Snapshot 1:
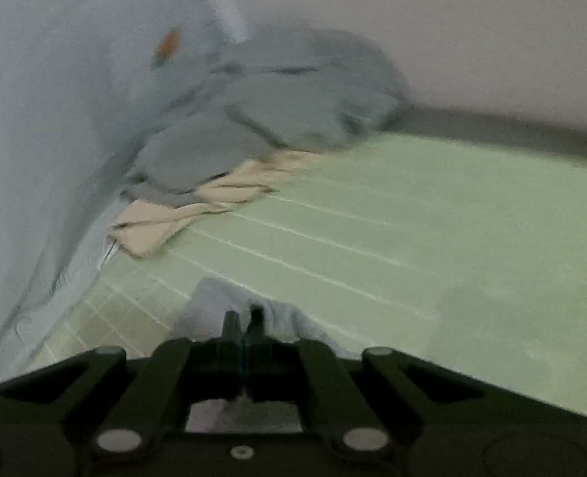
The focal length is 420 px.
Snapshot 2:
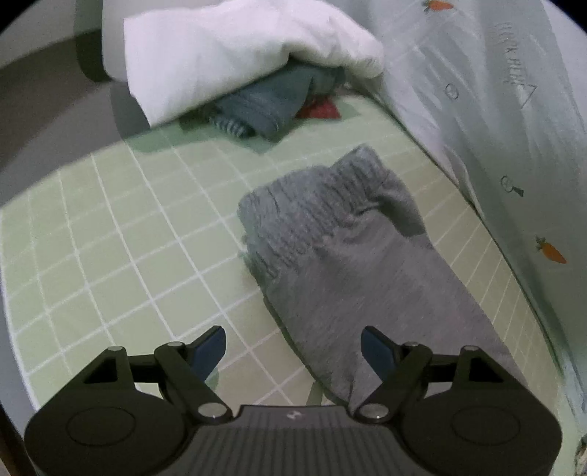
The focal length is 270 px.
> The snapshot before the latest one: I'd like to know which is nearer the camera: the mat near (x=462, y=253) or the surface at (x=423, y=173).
mat near (x=462, y=253)
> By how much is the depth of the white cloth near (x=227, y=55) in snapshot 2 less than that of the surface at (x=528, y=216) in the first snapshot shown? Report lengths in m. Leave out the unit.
0.106
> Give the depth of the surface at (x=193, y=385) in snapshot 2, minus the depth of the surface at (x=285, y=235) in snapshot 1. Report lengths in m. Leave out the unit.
-0.351
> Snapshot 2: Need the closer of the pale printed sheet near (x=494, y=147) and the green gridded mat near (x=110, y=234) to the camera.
green gridded mat
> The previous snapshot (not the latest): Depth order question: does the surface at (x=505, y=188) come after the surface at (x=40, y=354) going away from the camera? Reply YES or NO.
NO
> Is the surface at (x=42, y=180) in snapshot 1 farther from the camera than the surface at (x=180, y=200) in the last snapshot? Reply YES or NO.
YES
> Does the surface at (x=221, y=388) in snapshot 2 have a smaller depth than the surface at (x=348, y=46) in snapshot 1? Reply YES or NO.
YES
